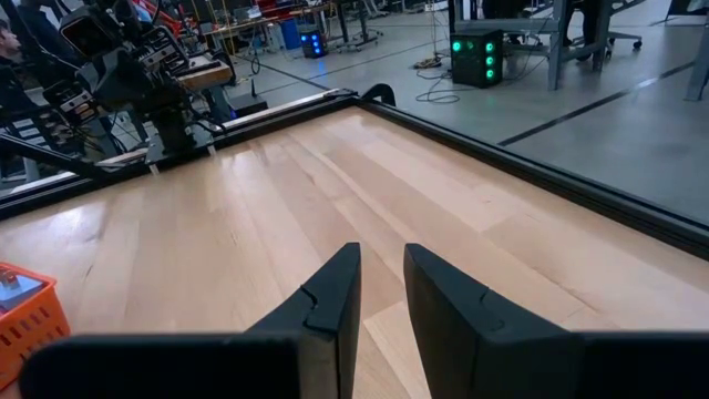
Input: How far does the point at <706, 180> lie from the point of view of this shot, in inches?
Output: Approx. 65.7 inches.
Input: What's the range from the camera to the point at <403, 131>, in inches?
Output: Approx. 23.6 inches.
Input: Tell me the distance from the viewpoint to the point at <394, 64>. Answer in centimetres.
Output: Approx. 505.2 centimetres.
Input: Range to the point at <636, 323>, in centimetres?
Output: Approx. 23.4 centimetres.
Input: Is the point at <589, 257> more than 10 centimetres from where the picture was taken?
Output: Yep.
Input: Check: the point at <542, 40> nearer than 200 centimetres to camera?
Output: Nope.
